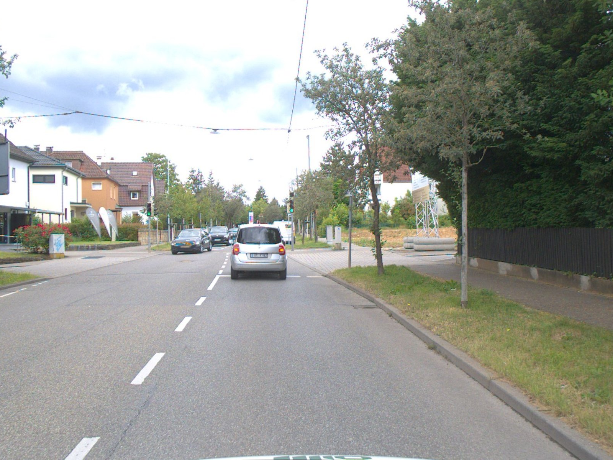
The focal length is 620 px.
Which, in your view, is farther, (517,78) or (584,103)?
(517,78)

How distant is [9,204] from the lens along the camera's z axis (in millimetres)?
44319

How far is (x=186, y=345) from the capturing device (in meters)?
7.91

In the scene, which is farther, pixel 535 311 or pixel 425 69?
pixel 425 69

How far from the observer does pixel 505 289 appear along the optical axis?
12653mm

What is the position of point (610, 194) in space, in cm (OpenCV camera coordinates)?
(541, -61, 1117)

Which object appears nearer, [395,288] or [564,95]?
[564,95]

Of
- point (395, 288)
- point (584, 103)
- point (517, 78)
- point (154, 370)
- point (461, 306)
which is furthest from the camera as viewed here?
point (395, 288)

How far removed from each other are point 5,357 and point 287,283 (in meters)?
9.89

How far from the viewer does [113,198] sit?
74.5 metres

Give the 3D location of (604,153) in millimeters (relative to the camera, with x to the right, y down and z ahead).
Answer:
(5398, -1318, 11360)

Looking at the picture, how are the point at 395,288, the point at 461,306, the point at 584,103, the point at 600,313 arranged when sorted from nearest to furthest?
1. the point at 600,313
2. the point at 461,306
3. the point at 584,103
4. the point at 395,288

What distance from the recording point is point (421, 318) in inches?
385

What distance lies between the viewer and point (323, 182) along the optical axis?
49426 mm

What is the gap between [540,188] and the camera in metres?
13.8

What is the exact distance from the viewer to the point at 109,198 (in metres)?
71.1

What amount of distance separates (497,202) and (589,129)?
5.68 metres

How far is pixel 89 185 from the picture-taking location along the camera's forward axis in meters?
69.5

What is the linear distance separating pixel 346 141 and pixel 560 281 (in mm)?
6129

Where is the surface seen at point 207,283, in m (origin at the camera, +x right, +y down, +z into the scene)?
(-2.66, 1.37, 16.59)

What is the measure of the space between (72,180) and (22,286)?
149 ft

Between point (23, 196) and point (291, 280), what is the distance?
36128mm

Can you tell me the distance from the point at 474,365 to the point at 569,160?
6986 millimetres
